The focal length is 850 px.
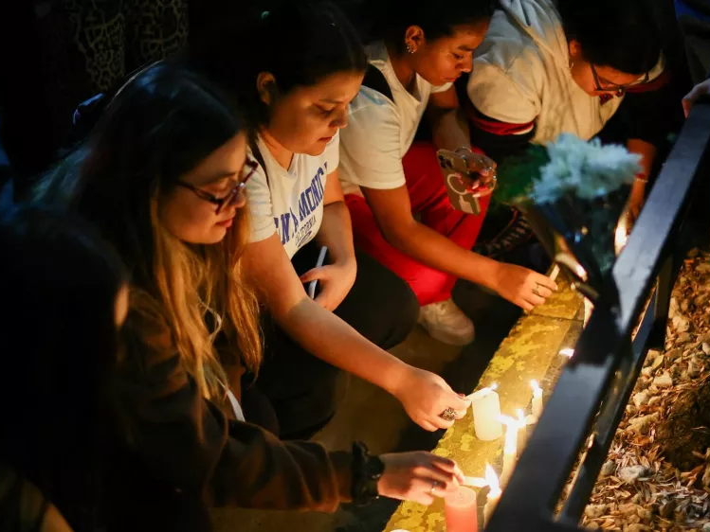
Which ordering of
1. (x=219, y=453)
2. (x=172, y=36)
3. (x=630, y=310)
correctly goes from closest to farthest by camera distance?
(x=630, y=310)
(x=219, y=453)
(x=172, y=36)

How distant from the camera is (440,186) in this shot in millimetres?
3190

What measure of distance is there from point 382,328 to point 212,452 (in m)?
1.12

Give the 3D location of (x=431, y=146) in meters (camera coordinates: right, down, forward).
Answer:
(0.29, -0.45, 3.20)

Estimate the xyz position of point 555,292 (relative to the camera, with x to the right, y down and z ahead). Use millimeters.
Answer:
(725, 98, 3058)

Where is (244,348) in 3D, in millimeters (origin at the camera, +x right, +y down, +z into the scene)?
(-300, 224, 2303)

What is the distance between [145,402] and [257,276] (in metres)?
0.79

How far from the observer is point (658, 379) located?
8.46 feet

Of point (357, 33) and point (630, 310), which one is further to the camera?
point (357, 33)

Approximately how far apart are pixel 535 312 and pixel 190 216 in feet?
5.11

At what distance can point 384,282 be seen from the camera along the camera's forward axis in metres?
2.86

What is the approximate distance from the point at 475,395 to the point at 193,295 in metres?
0.90

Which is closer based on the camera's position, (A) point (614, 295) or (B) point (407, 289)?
(A) point (614, 295)

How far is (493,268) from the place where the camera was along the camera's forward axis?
9.37ft

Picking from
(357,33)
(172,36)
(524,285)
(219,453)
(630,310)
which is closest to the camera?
(630,310)

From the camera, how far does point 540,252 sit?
11.3 feet

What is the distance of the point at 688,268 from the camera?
3.02 m

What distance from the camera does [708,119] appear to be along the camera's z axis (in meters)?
2.15

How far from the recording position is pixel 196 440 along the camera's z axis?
173 cm

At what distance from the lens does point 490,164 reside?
2.85 metres

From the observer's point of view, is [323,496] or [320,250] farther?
[320,250]

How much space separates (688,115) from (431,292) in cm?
126

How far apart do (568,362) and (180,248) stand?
0.91m
